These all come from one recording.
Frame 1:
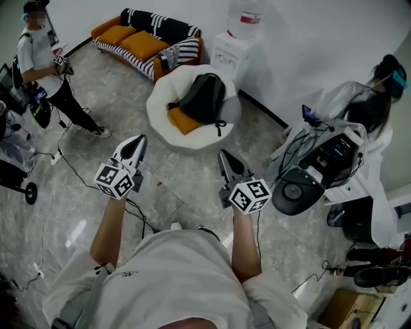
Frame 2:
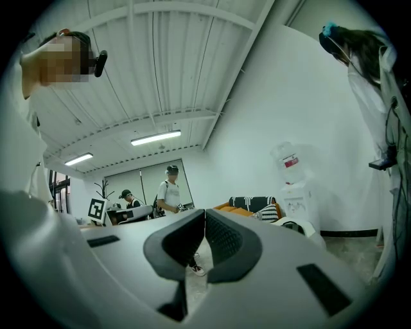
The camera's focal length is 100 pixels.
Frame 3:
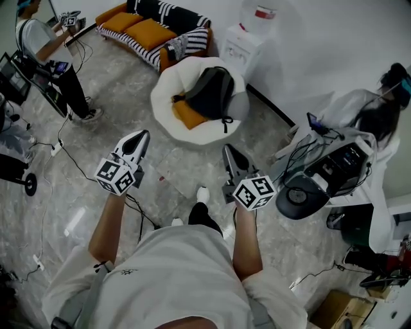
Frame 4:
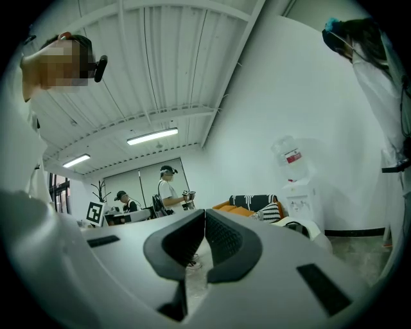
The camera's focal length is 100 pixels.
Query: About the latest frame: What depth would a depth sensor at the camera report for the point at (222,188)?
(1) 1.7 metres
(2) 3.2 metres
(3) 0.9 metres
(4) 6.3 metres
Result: (2)
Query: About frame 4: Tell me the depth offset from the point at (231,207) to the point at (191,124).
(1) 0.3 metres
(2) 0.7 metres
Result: (2)
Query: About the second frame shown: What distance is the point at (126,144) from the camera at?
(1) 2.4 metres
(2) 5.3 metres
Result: (1)
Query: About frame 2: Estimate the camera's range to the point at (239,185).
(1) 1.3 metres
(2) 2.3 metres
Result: (2)
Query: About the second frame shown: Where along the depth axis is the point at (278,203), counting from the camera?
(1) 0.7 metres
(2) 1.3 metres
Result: (2)
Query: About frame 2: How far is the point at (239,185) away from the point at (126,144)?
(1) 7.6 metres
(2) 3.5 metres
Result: (2)
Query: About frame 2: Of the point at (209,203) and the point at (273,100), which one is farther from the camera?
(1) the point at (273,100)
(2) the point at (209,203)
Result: (2)
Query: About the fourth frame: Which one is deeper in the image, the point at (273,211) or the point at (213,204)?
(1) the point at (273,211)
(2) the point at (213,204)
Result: (2)
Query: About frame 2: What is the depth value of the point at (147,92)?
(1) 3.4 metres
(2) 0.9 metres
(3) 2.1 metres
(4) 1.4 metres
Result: (4)
